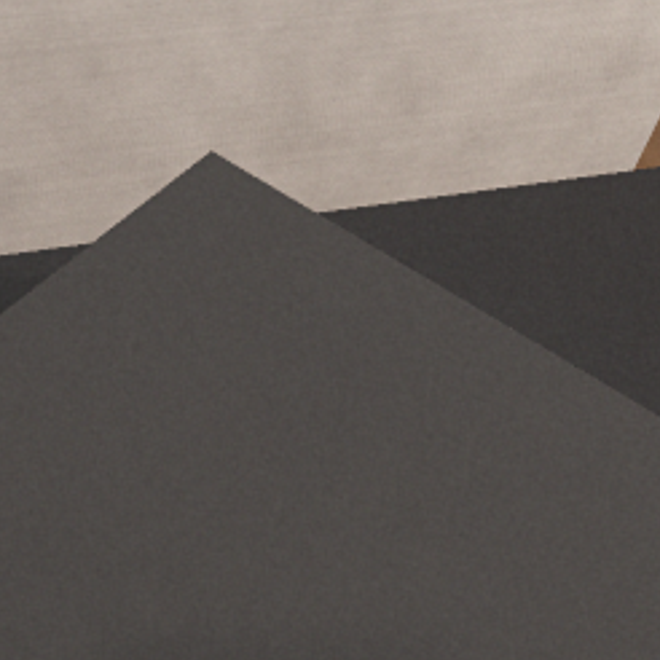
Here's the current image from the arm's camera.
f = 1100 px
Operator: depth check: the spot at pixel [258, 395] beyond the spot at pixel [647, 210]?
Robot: No.
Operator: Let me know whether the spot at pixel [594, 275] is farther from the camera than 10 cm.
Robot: Yes.
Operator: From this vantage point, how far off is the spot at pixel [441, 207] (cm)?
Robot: 29.7 cm.
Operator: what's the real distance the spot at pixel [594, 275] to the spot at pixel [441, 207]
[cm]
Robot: 4.3 cm.
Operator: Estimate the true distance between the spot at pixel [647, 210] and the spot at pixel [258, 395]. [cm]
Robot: 16.0 cm.
